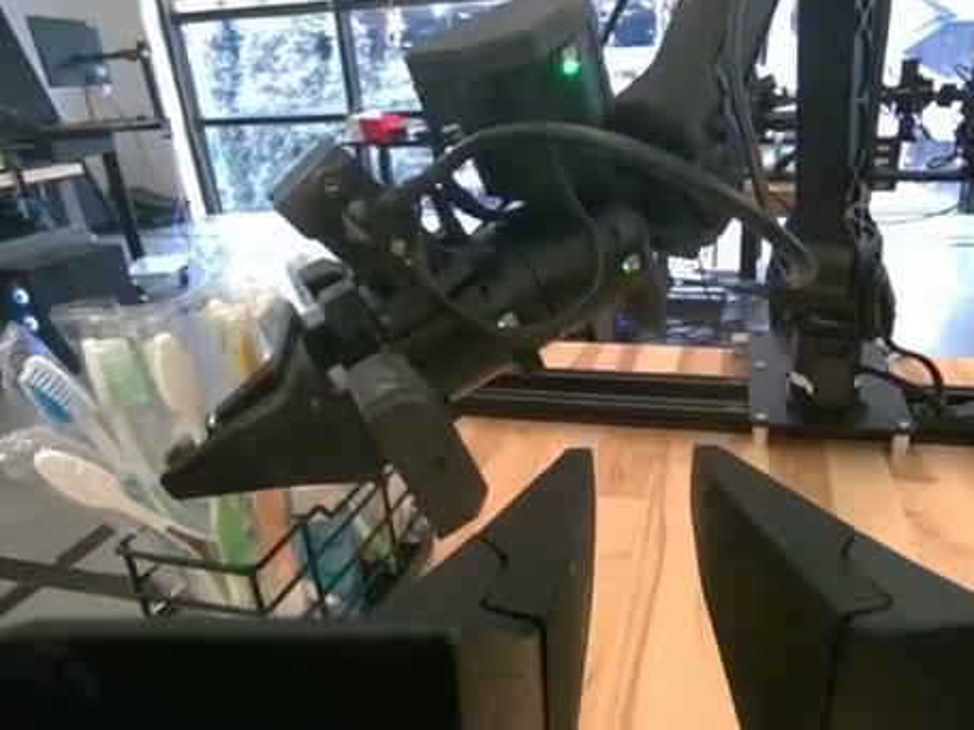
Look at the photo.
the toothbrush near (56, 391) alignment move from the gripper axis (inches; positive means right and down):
(-8.8, 2.1)
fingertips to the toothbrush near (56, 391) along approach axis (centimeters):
15.4
